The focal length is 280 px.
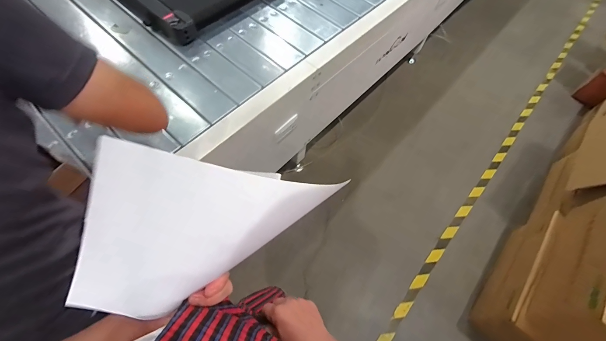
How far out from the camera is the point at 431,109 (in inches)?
73.77

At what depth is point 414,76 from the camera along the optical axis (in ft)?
6.66

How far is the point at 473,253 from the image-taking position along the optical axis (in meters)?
1.34

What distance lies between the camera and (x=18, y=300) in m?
0.33

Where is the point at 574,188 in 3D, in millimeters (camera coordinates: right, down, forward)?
(1269, 85, 1288)

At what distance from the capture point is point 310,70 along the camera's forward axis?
0.91 m

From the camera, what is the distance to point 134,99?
1.333 feet

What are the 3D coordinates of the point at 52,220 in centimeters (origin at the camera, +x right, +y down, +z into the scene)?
(-33.1, 6.6, 36.5)

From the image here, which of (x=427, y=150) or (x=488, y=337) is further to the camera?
(x=427, y=150)

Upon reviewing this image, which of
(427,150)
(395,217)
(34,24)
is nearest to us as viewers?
(34,24)

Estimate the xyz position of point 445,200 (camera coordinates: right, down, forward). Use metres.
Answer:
(0.822, 0.170, 1.592)

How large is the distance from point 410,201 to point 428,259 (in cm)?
31.9

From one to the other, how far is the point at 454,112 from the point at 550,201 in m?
0.77

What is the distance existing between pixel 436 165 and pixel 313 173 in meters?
0.76

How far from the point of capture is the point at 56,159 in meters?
0.62

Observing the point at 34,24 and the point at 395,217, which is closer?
the point at 34,24

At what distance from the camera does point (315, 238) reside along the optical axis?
1378 mm

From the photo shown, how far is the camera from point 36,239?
0.34 m

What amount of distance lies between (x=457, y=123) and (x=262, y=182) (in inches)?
77.07

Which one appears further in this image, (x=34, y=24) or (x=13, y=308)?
(x=13, y=308)

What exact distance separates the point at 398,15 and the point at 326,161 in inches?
31.03

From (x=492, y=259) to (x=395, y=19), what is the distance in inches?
49.72

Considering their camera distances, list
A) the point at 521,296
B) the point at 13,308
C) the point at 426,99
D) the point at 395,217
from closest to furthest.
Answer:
the point at 13,308, the point at 521,296, the point at 395,217, the point at 426,99
